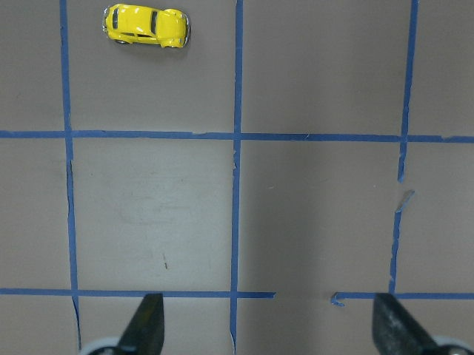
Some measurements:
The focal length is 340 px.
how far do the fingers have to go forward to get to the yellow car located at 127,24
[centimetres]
31.0 cm
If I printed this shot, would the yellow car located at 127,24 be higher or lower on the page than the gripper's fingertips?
higher
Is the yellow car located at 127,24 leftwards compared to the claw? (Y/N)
Y
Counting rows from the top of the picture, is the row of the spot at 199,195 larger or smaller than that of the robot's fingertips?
smaller
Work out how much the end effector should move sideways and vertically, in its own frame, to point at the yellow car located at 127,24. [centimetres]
15.8 cm left, then 22.8 cm up
